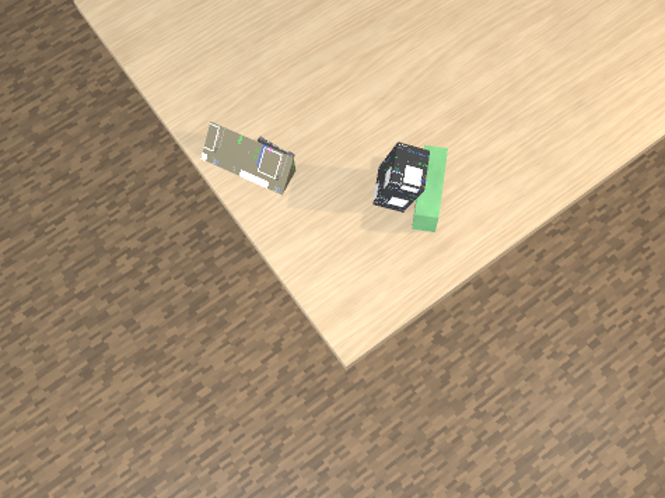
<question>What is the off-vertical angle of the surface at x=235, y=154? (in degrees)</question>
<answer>45</answer>
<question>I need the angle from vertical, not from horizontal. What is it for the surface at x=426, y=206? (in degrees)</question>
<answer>90</answer>
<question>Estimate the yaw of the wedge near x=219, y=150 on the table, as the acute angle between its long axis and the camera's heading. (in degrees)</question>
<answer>59</answer>
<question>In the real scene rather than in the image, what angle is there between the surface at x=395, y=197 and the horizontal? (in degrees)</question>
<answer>90</answer>
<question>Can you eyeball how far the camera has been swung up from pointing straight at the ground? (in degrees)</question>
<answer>20</answer>
